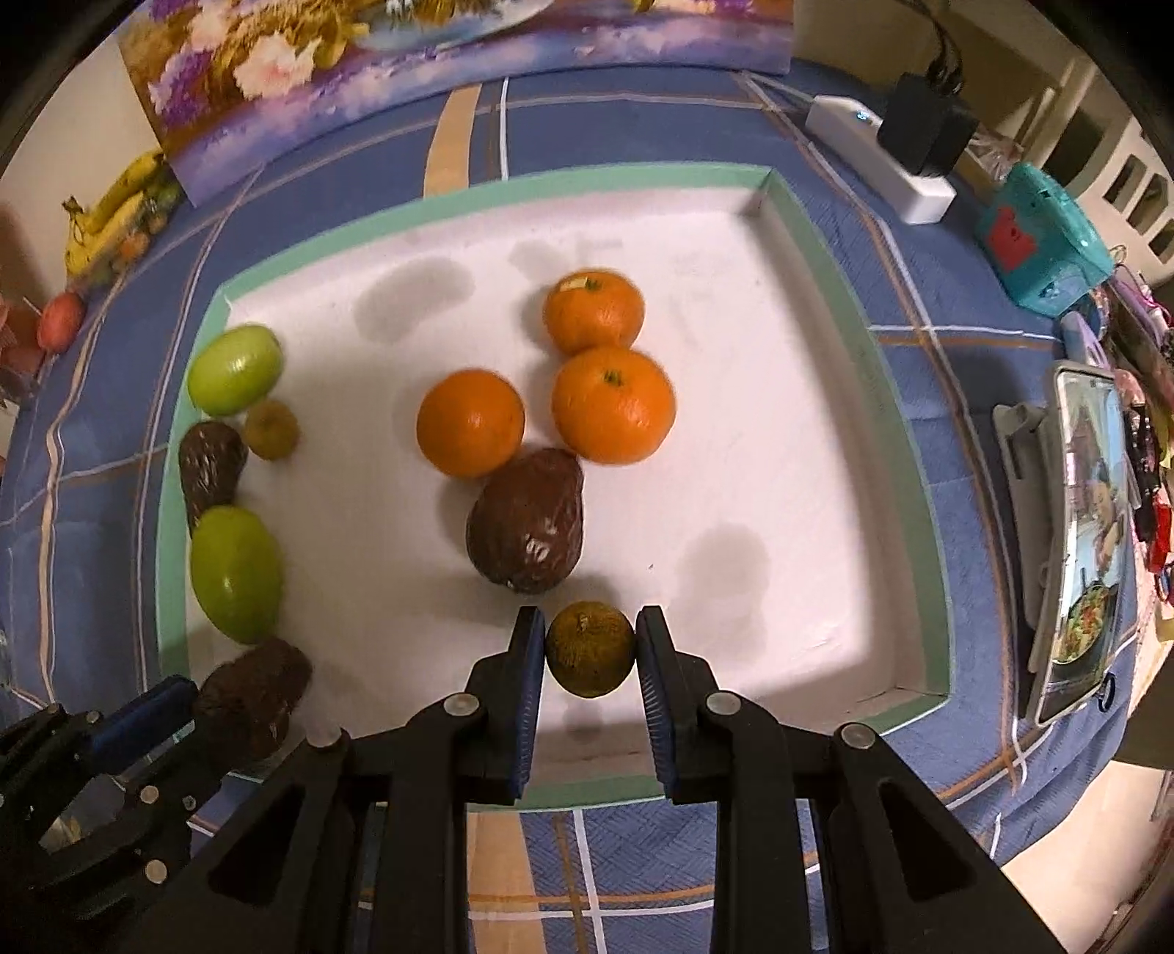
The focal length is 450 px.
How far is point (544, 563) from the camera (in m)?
0.120
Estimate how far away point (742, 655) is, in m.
0.135
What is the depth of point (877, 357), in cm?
12.9
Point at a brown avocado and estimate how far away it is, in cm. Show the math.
Location: (527, 533)
Edge pixels: (524, 450), (524, 594)
Size in pixels = 594 - 450 = 144 px
Physical size ≈ 4.2 cm
Distance = focal length * physical size / size in pixels = 450 * 4.2 / 144 = 13.1 cm
